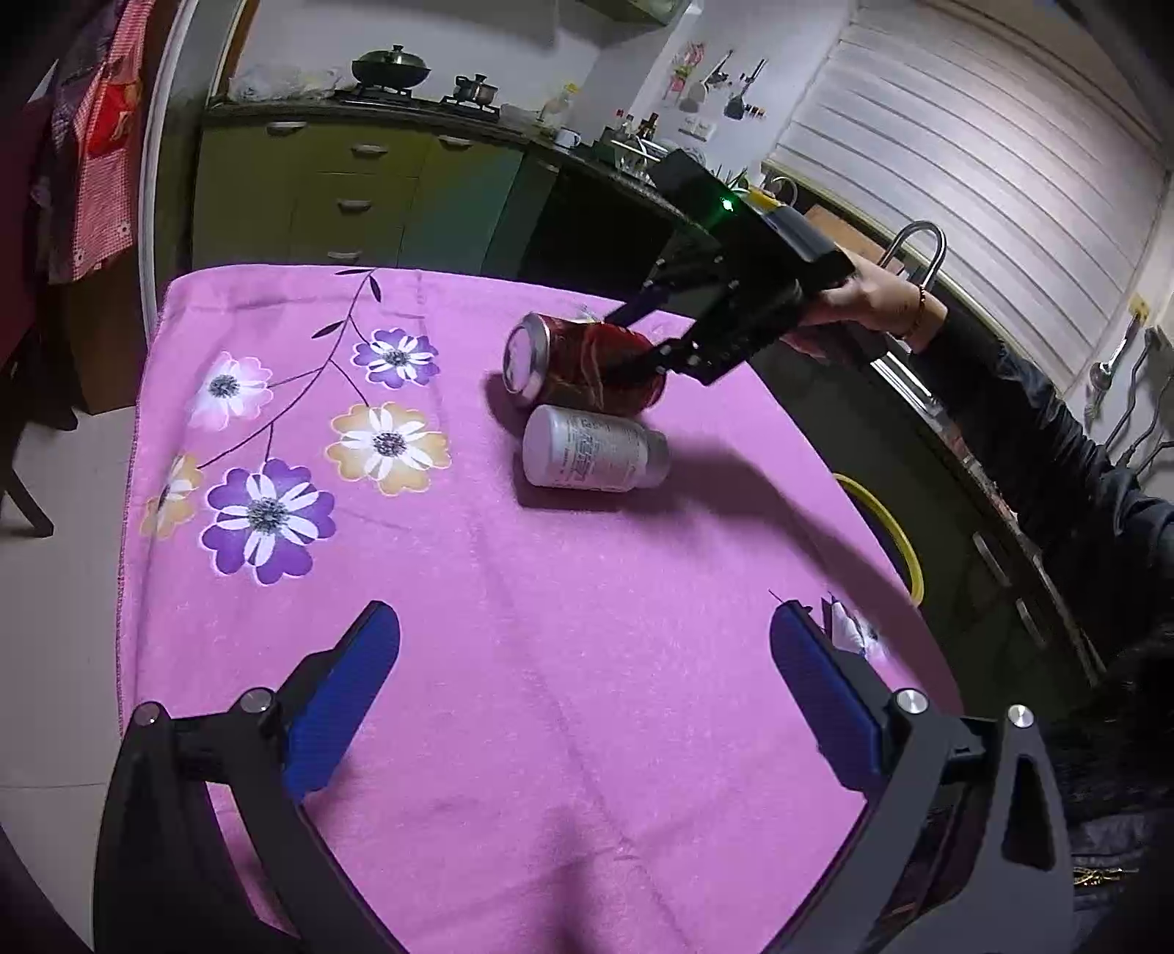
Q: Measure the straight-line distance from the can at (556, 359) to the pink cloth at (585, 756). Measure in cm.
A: ~23 centimeters
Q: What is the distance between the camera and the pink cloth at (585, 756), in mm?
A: ~172 millimeters
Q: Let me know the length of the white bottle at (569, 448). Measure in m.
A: ~0.09 meters
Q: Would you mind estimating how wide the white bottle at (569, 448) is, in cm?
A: ~4 centimeters
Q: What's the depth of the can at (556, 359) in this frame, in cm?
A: ~28 centimeters
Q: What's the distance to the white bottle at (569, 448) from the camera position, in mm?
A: ~246 millimeters
